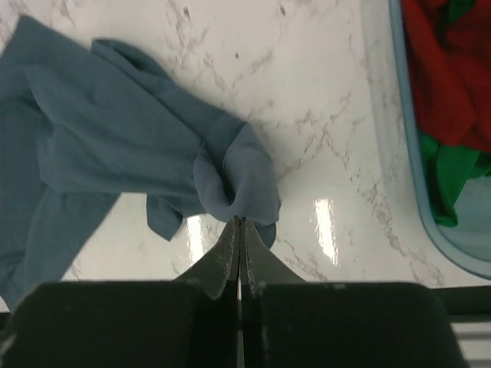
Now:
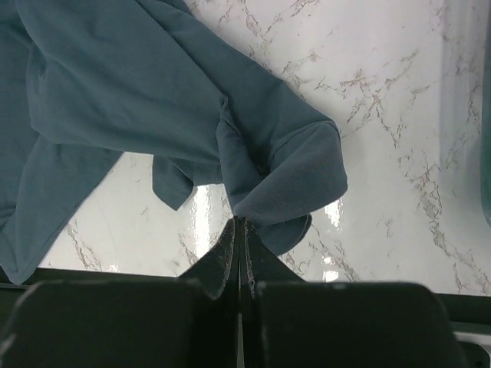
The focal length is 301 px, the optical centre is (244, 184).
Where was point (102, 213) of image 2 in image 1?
[103, 251]
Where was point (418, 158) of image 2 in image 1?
[365, 175]
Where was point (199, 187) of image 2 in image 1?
[188, 218]
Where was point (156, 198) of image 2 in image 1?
[150, 232]
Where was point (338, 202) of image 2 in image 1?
[306, 219]
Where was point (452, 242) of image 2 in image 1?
[405, 243]
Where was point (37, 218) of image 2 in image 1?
[44, 262]
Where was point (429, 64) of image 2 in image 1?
[361, 101]
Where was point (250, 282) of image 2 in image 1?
on the gripper
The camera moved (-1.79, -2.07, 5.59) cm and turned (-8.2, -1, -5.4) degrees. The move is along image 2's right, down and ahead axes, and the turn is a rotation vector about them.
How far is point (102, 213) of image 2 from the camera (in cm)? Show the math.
Same point in image 1: (103, 251)
Lens distortion: small
Corrected for the turn = (103, 251) rotated by (8.2, 1, 5.4) degrees = (108, 194)
Shift in y = 194 - 213 = -19 px
Pixels from centre = 194 - 184 = 10 px
Depth = (focal length × move down - pixels from centre × move ahead) / shift = (301 × (-2.07) - 10 × 5.59) / (-19) = (-623.07 - 55.9) / (-19) = -678.97 / (-19) = 35.7 cm
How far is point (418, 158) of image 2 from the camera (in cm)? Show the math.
Same point in image 1: (365, 175)
Lens distortion: small
Corrected for the turn = (365, 175) rotated by (8.2, 1, 5.4) degrees = (375, 143)
Shift in x = 375 - 418 = -43 px
Pixels from centre = 375 - 244 = 131 px
Depth = (focal length × move right - pixels from centre × move ahead) / shift = (301 × (-1.79) - 131 × 5.59) / (-43) = (-538.79 - 732.29) / (-43) = -1271.08 / (-43) = 29.6 cm
